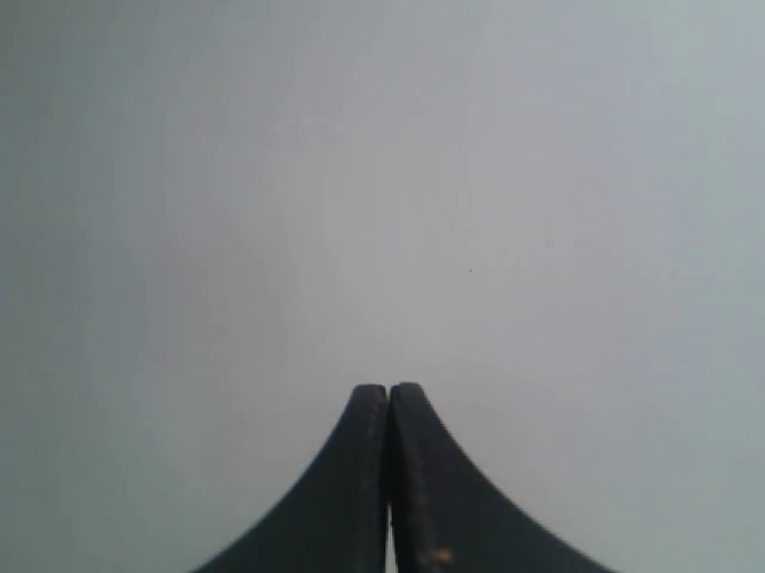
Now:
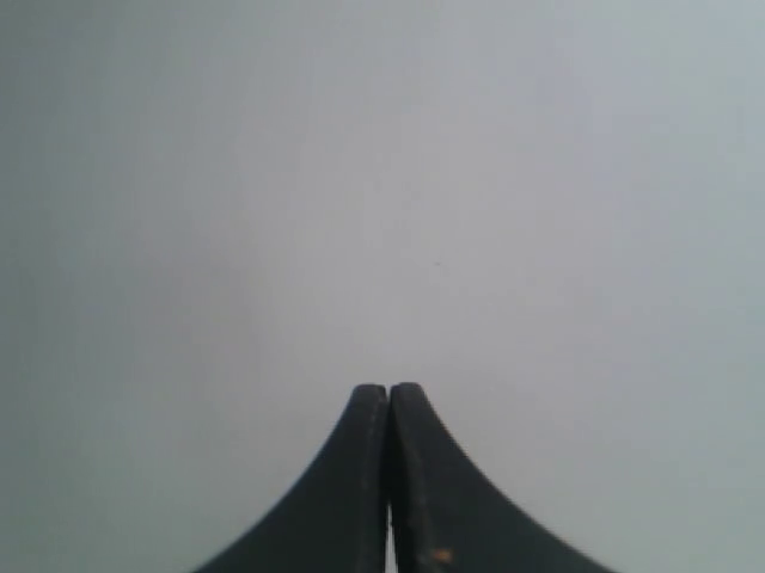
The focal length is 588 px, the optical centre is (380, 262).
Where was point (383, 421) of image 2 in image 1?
on the gripper
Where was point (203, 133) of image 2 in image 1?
[246, 122]
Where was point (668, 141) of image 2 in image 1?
[719, 161]
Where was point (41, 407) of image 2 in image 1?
[69, 381]
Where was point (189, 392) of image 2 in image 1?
[213, 377]
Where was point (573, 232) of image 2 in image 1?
[612, 247]
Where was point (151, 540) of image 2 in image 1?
[166, 520]
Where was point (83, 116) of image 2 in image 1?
[130, 98]
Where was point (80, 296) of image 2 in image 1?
[115, 275]
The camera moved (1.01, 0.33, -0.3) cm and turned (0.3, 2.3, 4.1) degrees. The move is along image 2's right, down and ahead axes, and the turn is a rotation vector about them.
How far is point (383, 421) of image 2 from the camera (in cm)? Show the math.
Match in image 1: it moves with the camera, so can't triangulate
Estimated depth ≈ 9.9 cm
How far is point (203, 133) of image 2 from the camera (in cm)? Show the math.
Match in image 1: (246, 122)
Lens distortion: small
Corrected for the turn = (246, 122) rotated by (-0.3, -2.3, -4.1) degrees = (211, 135)
Parallax in x = 211 - 203 = 8 px, too small to triangulate
Estimated depth ≈ 72.7 cm
